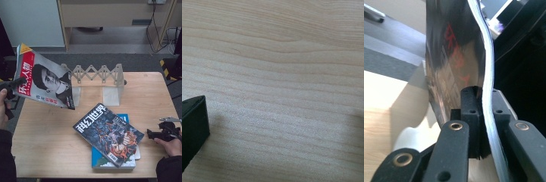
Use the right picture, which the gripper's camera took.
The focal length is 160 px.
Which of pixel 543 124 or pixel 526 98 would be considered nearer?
pixel 543 124

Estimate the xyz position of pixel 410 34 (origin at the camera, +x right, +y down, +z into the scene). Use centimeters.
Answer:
(-58.6, -74.9, 219.0)

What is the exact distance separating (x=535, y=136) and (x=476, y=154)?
0.032 metres

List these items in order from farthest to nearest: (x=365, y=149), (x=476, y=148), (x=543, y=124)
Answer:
(x=543, y=124), (x=365, y=149), (x=476, y=148)

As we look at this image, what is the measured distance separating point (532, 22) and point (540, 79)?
512 mm

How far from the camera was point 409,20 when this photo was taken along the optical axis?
146.3 centimetres

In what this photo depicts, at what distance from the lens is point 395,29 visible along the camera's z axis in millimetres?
2008

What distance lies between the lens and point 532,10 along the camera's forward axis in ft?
4.550

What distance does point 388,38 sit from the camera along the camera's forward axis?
1.798 m

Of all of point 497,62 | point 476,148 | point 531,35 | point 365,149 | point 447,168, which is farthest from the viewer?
point 497,62

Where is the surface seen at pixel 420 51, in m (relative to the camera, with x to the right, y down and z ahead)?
(-0.426, -0.485, 2.053)

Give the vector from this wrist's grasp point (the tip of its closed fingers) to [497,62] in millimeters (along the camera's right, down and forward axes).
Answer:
(414, -295, 1540)

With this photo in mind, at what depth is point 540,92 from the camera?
1.438 meters

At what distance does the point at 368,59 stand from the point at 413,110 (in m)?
1.299

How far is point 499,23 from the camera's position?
2183mm

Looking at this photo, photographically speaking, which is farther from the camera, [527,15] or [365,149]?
[527,15]

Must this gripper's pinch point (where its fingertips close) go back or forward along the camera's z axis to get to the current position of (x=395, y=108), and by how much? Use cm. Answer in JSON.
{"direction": "forward", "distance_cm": 29.6}

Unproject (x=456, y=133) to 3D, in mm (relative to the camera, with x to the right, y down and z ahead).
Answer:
(1, 17, 66)

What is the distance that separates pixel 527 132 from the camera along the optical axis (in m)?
0.064

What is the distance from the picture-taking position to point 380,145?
14.04 inches

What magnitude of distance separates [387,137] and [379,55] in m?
1.354

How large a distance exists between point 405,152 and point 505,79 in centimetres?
179.8

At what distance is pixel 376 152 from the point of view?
34.1 centimetres

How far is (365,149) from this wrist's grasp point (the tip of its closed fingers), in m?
0.313

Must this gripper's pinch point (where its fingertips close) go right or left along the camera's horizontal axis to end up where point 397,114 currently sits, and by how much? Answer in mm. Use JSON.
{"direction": "left", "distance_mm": 149}

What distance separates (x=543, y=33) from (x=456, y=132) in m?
1.684

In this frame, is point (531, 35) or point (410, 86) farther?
point (531, 35)
